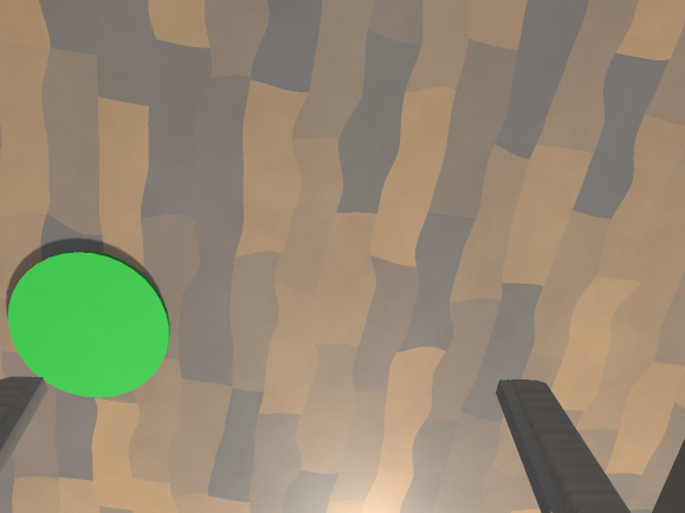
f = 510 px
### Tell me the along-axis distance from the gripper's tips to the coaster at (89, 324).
14 centimetres

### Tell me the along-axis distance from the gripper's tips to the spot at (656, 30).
20 centimetres

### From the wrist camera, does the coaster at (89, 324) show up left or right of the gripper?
left

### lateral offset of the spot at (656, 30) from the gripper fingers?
17 centimetres to the right

